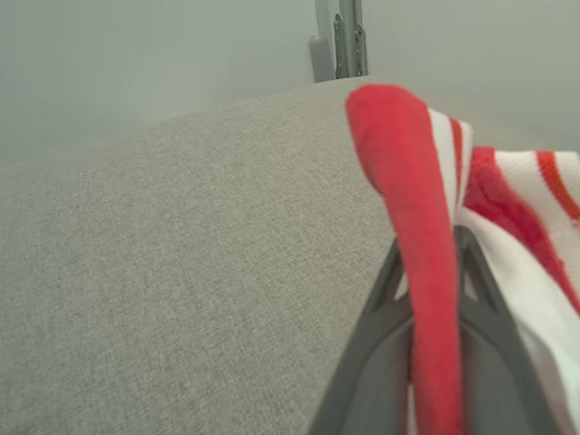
Q: I need to know which of the surface at (294, 413) and the surface at (482, 126) is farther from the camera.
A: surface at (482, 126)
Q: The surface at (1, 269) is how far from the camera? (in centimeters) Leave out the unit.
A: 33.8
Q: how far away is the surface at (147, 172) from the camera in this shot
(in centimeters) Leave out the unit.
A: 39.8
Q: Estimate the camera's range to the surface at (230, 3). (in centimeters) Leave out the unit.
A: 91.5
Q: Compute the depth of the surface at (406, 50) in camera coordinates. (in centimeters) Leave out the unit.
A: 91.5
Q: Say how far the surface at (294, 413) is from the surface at (230, 3). (in centimeters) Leave out the unit.
A: 84.7
Q: depth of the surface at (337, 21)
(in centimeters) Leave out the unit.
A: 101.7
Q: I'm wondering how far the surface at (406, 50) is from the surface at (337, 21). (in centimeters) Leave out the unit.
A: 18.4
